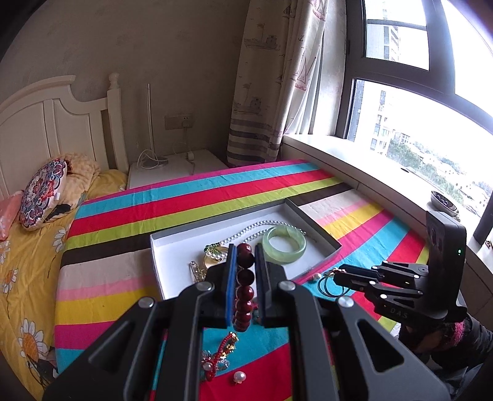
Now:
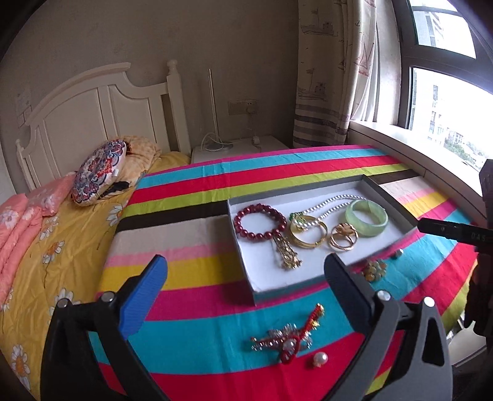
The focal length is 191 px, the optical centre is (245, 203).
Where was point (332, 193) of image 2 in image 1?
[252, 220]
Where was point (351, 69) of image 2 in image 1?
[287, 84]
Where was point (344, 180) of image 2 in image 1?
[265, 206]
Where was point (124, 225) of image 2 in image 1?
[67, 258]
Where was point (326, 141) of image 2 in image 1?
[259, 155]
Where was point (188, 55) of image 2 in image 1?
[130, 68]
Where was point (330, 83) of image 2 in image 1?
[267, 97]
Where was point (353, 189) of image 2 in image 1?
[274, 213]
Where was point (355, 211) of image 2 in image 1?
[272, 238]
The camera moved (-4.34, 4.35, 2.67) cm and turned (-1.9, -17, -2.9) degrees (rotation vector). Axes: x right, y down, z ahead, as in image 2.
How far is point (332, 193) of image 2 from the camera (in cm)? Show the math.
Same point in image 1: (252, 220)
Lens distortion: too large to triangulate
Depth ≈ 34.5 cm
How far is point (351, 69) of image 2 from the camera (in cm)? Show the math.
Same point in image 1: (287, 84)
Lens distortion: too large to triangulate
Depth ≈ 51.6 cm
